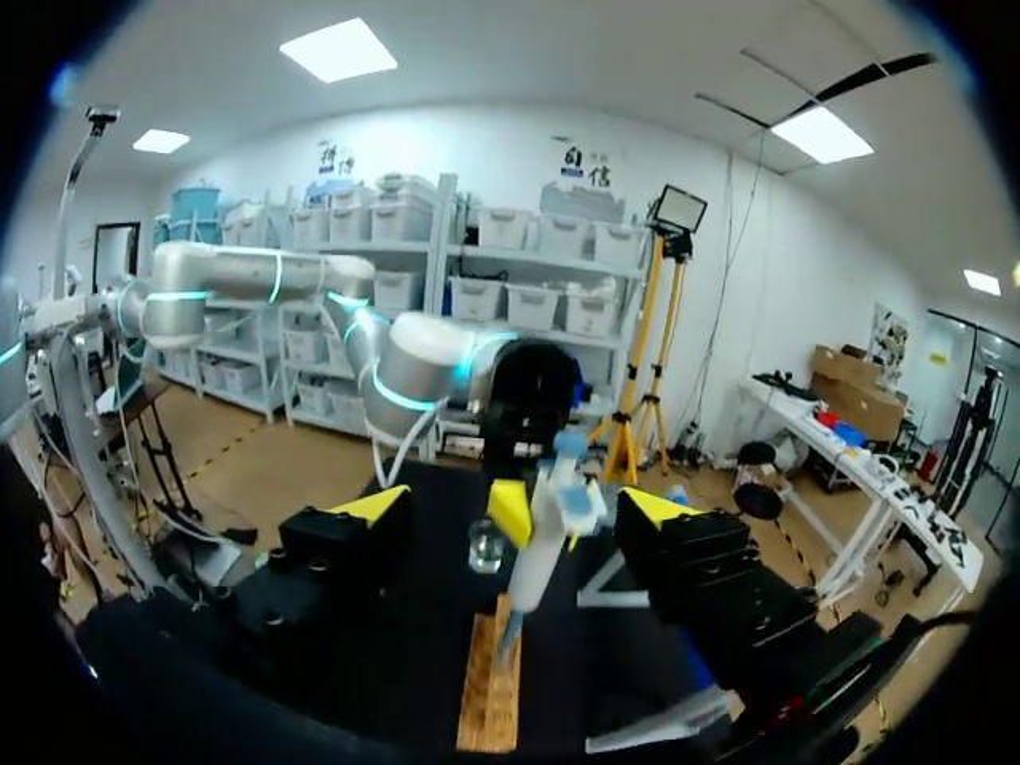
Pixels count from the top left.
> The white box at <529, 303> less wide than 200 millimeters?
No.
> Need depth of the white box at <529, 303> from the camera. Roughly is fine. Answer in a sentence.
Looking through the camera, the white box at <529, 303> is about 68 inches away.
